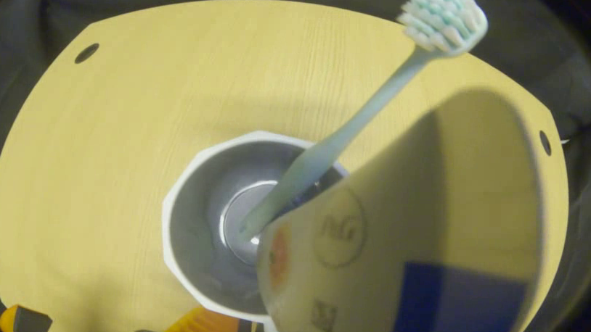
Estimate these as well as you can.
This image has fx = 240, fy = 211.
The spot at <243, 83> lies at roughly 8 inches from the camera.
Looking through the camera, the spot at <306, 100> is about 8 inches away.
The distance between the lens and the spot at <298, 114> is 8 inches.
